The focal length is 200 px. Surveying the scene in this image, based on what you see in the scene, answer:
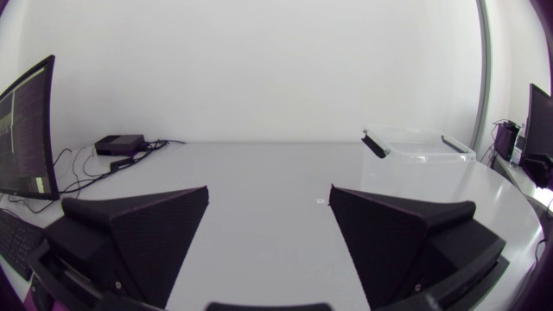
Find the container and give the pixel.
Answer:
(418, 151)

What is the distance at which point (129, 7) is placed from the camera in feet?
1.791

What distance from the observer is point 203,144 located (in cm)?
78.0

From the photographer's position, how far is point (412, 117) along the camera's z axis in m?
0.769

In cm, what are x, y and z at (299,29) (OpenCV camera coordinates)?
(11.4, -41.0, 63.4)

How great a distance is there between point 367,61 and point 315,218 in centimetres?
64.1

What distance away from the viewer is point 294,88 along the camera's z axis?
2.354ft

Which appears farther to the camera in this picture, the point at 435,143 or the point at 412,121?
the point at 412,121

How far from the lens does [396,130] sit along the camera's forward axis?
0.434 meters

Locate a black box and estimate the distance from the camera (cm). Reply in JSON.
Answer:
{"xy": [120, 142], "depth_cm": 64.5}

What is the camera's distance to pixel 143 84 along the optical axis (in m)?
0.684

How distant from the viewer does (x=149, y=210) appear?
5.6 centimetres

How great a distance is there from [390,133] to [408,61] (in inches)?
20.40

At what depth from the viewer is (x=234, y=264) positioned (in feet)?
0.914

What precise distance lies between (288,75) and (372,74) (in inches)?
14.16

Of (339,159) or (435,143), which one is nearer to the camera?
(435,143)

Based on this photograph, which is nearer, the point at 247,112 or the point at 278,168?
the point at 278,168

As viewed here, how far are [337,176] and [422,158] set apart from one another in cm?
30.1

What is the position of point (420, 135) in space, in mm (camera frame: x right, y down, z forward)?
(426, -16, 429)
